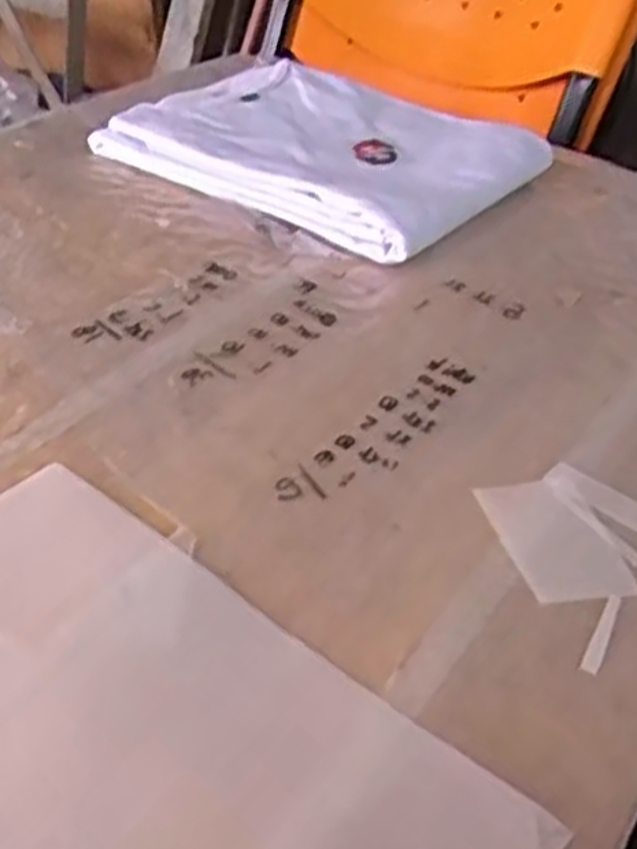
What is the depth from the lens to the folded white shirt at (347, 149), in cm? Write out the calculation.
Edge pixels: (90, 137), (551, 164)
Real size across the view: about 32.9 cm
Apparent size = sqrt((551 - 90)^2 + (164 - 137)^2) = 462 px
Focal length: about 980 px
Distance = focal length * real size / apparent size = 980 * 32.9 / 462 = 69.8 cm
